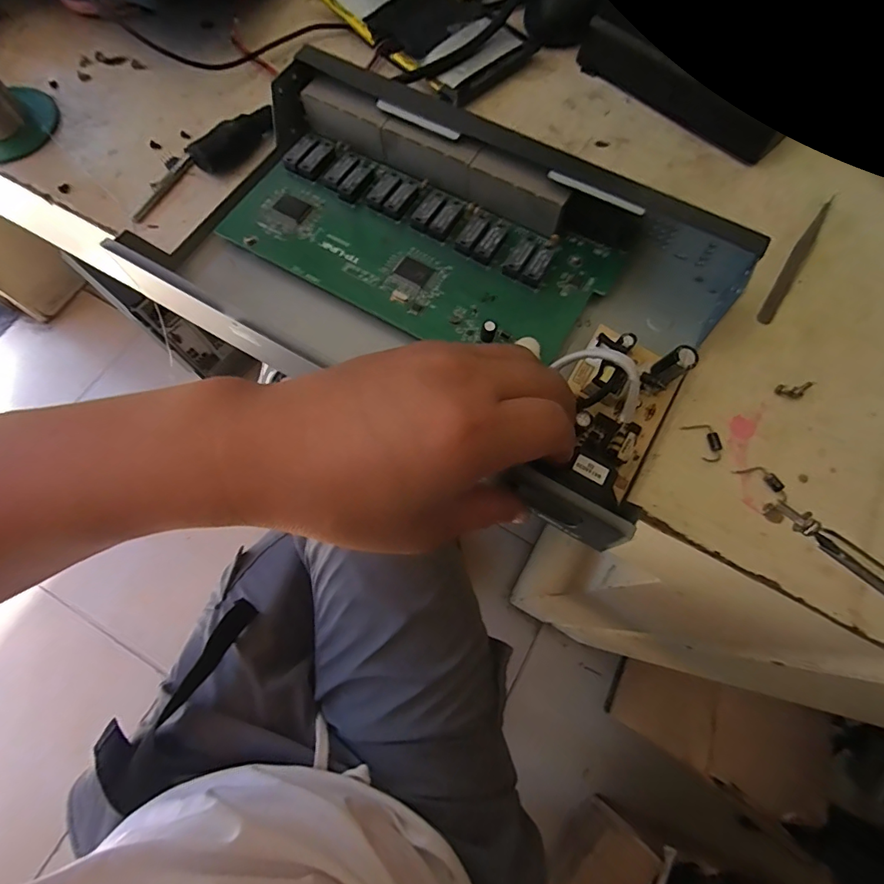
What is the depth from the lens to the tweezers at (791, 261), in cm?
27.9
